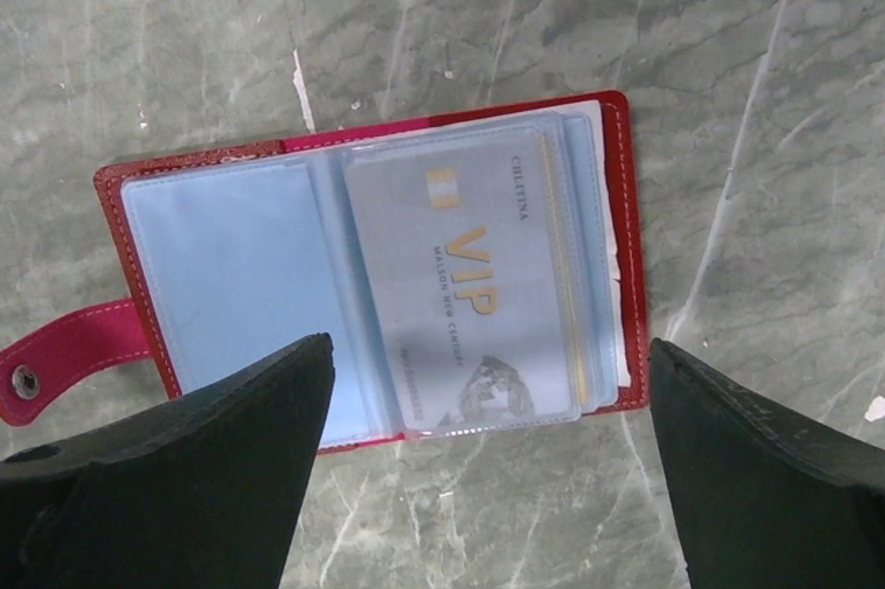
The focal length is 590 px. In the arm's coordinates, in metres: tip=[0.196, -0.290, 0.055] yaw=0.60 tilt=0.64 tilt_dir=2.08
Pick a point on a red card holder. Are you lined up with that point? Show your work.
Red card holder: at (106, 336)
Where the gripper would land if lowered straight down: (486, 313)
Offset right in the picture: about -0.122 m
Offset up in the picture: about -0.011 m
Picture right, in the arm's axes = (cos(yaw), sin(yaw)) = (cos(0.60), sin(0.60)) = (0.825, 0.565)
Picture up, in the arm's axes = (-sin(yaw), cos(yaw)) = (-0.565, 0.825)
Move = offset right * picture right + offset up * picture up = -0.122 * (0.825, 0.565) + (-0.011) * (-0.565, 0.825) = (-0.094, -0.078) m
Target = tip + move = (0.196, -0.290) + (-0.094, -0.078) = (0.102, -0.368) m
Length of the move = sqrt((-0.094)^2 + (-0.078)^2) = 0.122 m
Lined up (within 0.02 m)? 0.122 >= 0.02, so no
